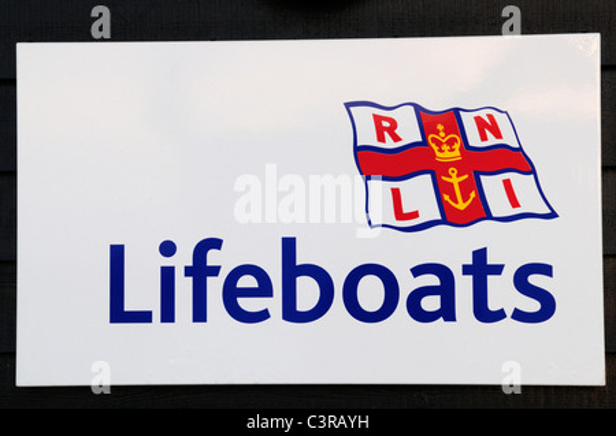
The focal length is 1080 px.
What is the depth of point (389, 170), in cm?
186.5
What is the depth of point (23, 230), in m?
1.865
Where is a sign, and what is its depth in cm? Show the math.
Position in the image: (312, 211)
Opposite edges: (21, 215), (600, 211)
Apparent size = sqrt((600 - 21)^2 + (215 - 211)^2) = 579 px
True size: about 100.0 cm
Depth = focal length * true size / apparent size = 1080 * 100.0 / 579 = 186.5 cm
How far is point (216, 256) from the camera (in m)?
1.859
